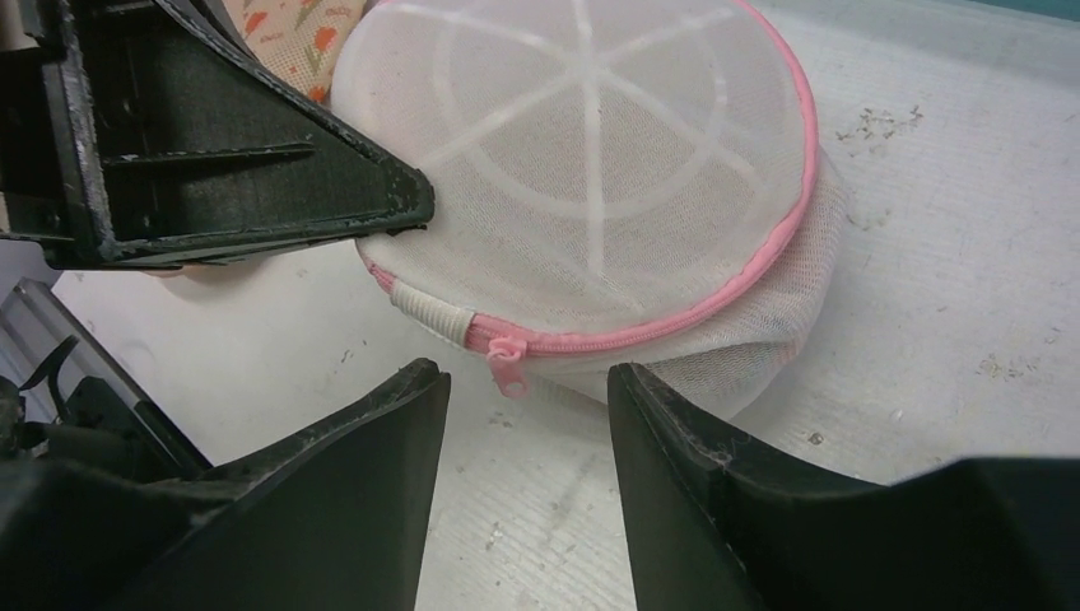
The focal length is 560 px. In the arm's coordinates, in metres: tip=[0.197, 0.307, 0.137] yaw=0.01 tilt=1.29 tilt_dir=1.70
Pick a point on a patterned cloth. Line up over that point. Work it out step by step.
Patterned cloth: at (294, 31)
Where the gripper would land: (638, 442)
Gap right in the image ≈ -0.236 m
Gap up in the image ≈ 0.320 m
Image right, in the arm's axes = (cos(yaw), sin(yaw)) = (cos(0.01), sin(0.01)) = (1.000, 0.010)
Image up, in the arm's axes = (-sin(yaw), cos(yaw)) = (-0.010, 1.000)
Move = gap right × image right + gap up × image up = -0.236 × (1.000, 0.010) + 0.320 × (-0.010, 1.000) = (-0.239, 0.318) m
Target = tip + move = (0.197, 0.307) + (-0.239, 0.318) = (-0.042, 0.625) m
Distance to move = √((-0.239)² + 0.318²) = 0.398 m
Lined up before the move (within 0.02 m)? 0.398 ≥ 0.02, so no
